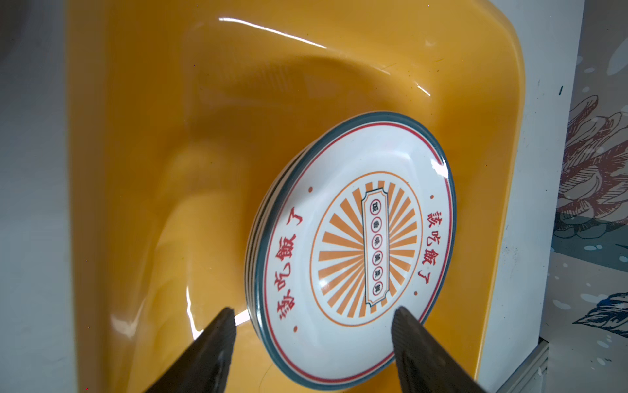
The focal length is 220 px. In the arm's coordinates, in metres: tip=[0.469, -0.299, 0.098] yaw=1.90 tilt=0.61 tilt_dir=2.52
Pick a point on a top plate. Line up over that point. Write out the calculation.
Top plate: at (354, 254)
Going straight down, the gripper lands at: (282, 280)
Offset right in the picture ≈ 0.056 m
Offset up in the picture ≈ 0.001 m
Picture right, in the arm's axes = (cos(yaw), sin(yaw)) = (cos(1.90), sin(1.90)) = (-0.323, 0.946)
Picture up, in the arm's axes = (-sin(yaw), cos(yaw)) = (-0.946, -0.323)
Move = offset right * picture right + offset up * picture up = 0.056 * (-0.323, 0.946) + 0.001 * (-0.946, -0.323) = (-0.019, 0.053) m
Target = tip + move = (0.469, -0.299) + (-0.019, 0.053) = (0.450, -0.246) m
Distance to move = sqrt((-0.019)^2 + 0.053^2) = 0.056 m
Lined up already (within 0.02 m)? 0.056 >= 0.02, so no
